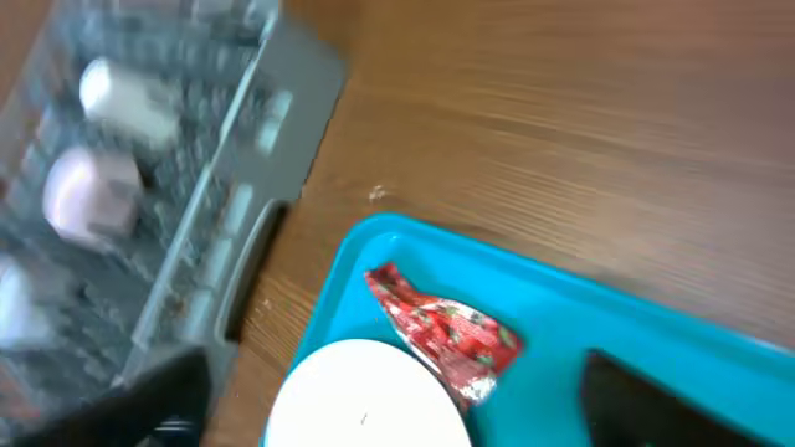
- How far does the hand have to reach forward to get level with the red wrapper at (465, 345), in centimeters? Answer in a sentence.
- The fingertips would draw level with the red wrapper at (465, 345) after a forward move of 15.9 cm.
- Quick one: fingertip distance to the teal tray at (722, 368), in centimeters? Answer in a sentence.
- The teal tray at (722, 368) sits 24.7 cm from the gripper's fingertips.
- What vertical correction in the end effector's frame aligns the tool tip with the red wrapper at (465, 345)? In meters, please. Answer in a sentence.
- For the arm to point straight at the red wrapper at (465, 345), its up/down shift in the gripper frame is 0.134 m down.
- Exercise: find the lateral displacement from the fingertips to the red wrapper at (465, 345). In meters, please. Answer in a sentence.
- The arm's lateral step to align the jaws with the red wrapper at (465, 345) is 0.051 m right.
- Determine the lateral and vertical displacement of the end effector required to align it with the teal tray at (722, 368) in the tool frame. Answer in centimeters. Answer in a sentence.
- In gripper coordinates, pointing the fingers straight at the teal tray at (722, 368) calls for a shift of 19.4 cm right and 10.6 cm down.
